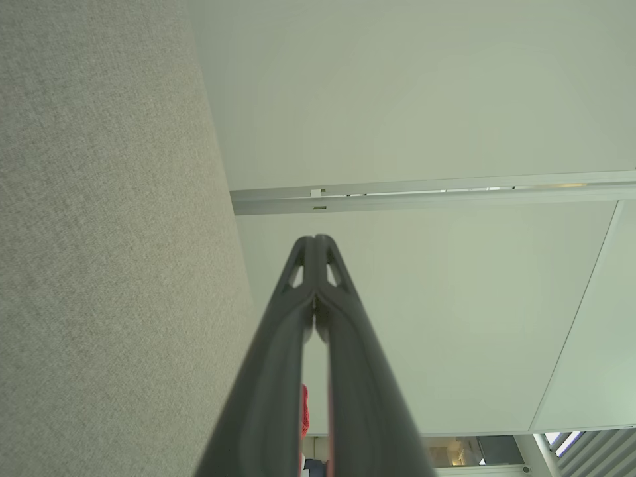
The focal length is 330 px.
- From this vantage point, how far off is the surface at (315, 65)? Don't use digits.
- Fifty-six centimetres.
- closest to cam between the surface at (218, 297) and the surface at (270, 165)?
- The surface at (218, 297).
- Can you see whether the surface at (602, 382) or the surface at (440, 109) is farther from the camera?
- The surface at (602, 382).
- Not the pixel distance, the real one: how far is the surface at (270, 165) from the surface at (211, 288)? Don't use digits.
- Thirty-six centimetres.
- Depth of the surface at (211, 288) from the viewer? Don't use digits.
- Thirty-five centimetres.
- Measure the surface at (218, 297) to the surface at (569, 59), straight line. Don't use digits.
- Sixty-six centimetres.
